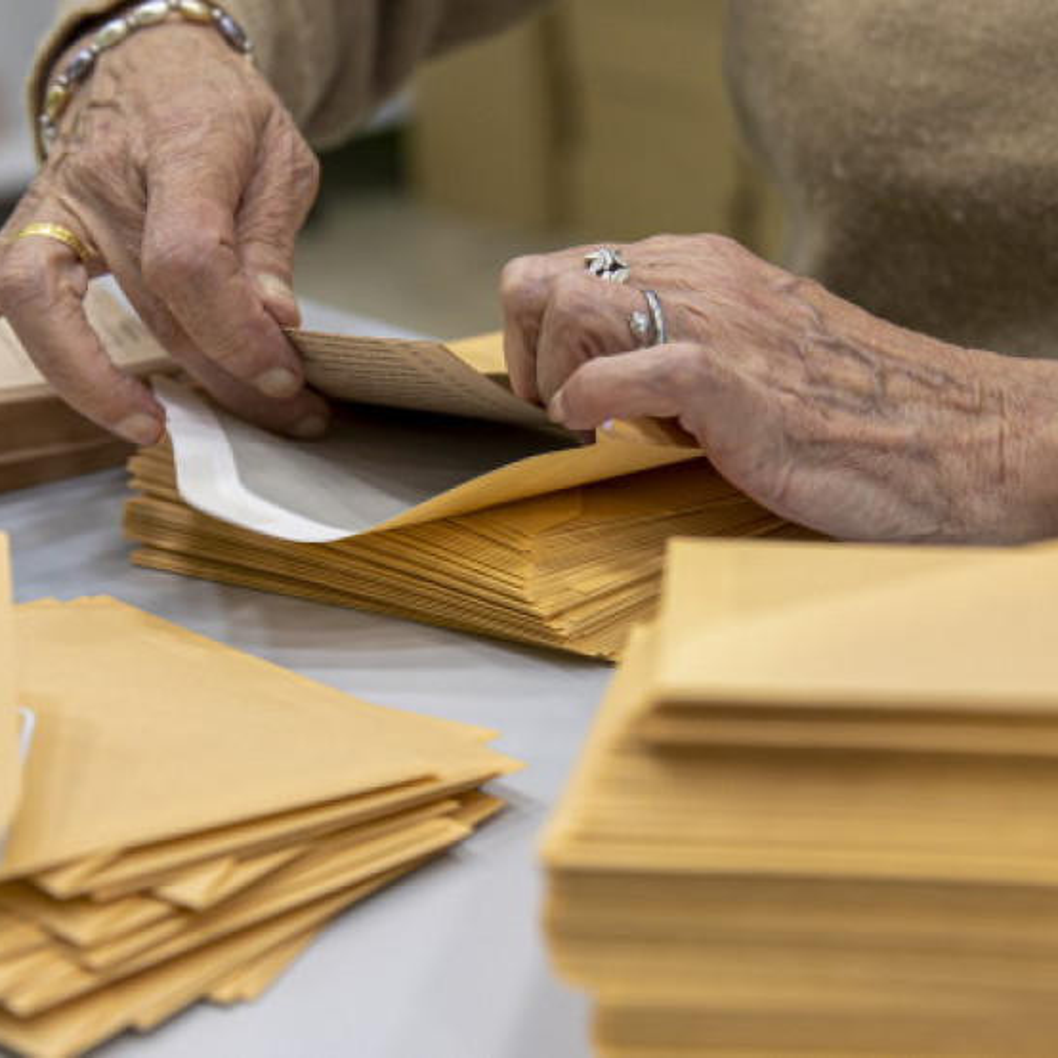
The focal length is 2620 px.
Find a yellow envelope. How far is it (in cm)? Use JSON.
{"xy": [86, 717], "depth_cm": 58.4}
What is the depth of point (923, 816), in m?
0.480
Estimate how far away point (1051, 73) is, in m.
0.817
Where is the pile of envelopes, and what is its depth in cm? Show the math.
Location: (432, 505)
Opposite edges: (134, 470), (799, 533)
Apparent size = sqrt((799 - 134)**2 + (533 - 470)**2) = 668 px
True size ~ 17.7 cm
Depth = focal length * true size / apparent size = 2620 * 17.7 / 668 = 69.4 cm
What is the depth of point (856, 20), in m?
0.851
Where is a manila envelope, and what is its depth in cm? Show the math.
Location: (398, 447)
Opposite edges: (172, 451), (692, 440)
Apparent size = sqrt((692 - 172)**2 + (451 - 440)**2) = 520 px
True size ~ 14.2 cm
Depth = focal length * true size / apparent size = 2620 * 14.2 / 520 = 71.5 cm
